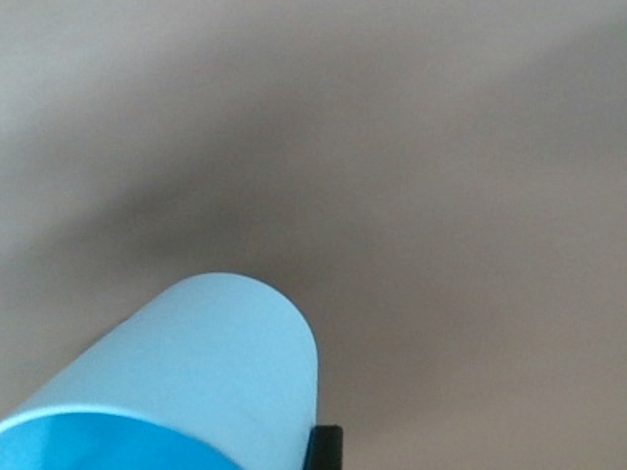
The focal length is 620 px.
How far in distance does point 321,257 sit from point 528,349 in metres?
0.151

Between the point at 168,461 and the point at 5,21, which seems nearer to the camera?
the point at 168,461

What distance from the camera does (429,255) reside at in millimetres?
380

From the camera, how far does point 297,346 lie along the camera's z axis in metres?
0.178

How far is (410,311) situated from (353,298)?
3.8 cm

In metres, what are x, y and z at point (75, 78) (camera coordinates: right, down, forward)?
(-0.135, -0.089, 0.357)

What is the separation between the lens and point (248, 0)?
1.076 feet

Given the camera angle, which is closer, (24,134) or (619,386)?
(24,134)

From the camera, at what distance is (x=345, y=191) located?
369 millimetres

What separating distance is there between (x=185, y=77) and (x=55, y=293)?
17.0cm

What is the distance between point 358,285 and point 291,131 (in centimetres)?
10.8

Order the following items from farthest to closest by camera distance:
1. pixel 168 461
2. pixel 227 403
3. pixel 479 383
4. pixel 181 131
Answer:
pixel 479 383, pixel 181 131, pixel 168 461, pixel 227 403

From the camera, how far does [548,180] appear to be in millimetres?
351

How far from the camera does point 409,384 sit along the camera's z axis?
0.424 metres

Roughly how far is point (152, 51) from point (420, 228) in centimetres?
18.5

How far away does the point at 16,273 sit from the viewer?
1.328ft

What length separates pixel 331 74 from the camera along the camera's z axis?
340 mm

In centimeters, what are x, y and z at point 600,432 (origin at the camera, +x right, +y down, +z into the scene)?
(20.2, 13.9, 42.2)

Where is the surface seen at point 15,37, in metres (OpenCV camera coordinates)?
(-0.166, -0.110, 0.350)

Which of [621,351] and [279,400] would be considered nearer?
[279,400]

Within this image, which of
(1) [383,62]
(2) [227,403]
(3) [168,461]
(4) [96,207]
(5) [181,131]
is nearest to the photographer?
(2) [227,403]

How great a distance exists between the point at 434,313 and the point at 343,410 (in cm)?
10.2

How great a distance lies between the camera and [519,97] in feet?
1.094
